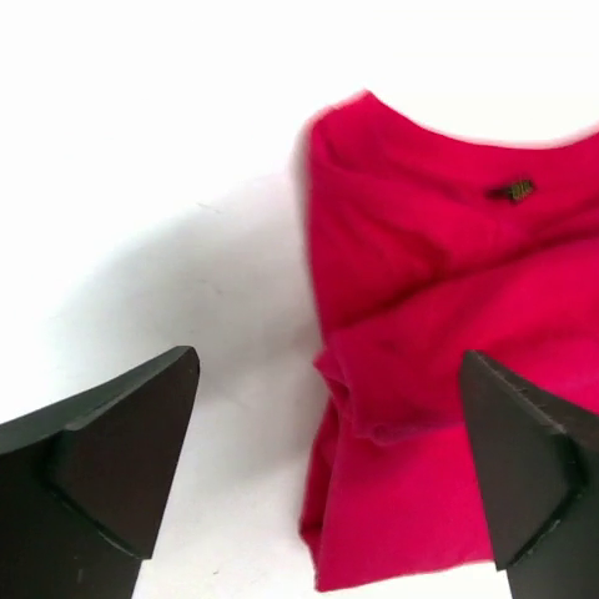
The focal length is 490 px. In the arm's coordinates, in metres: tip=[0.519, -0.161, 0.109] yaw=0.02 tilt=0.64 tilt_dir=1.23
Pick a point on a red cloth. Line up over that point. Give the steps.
Red cloth: at (582, 283)
Where the gripper would land: (283, 284)
Gap right in the picture: about 0.124 m
Gap up in the picture: about 0.006 m
Picture right, in the arm's axes = (cos(yaw), sin(yaw)) = (cos(0.02), sin(0.02)) = (1.000, 0.020)
Picture up, in the arm's axes = (-sin(yaw), cos(yaw)) = (-0.020, 1.000)
Move = gap right * picture right + gap up * picture up = 0.124 * (1.000, 0.020) + 0.006 * (-0.020, 1.000) = (0.124, 0.008) m
Goal = tip + move = (0.519, -0.161) + (0.124, 0.008) = (0.643, -0.153) m
Length of the move = sqrt(0.124^2 + 0.008^2) = 0.124 m
Lined up to begin with (within 0.02 m)? 0.124 >= 0.02, so no
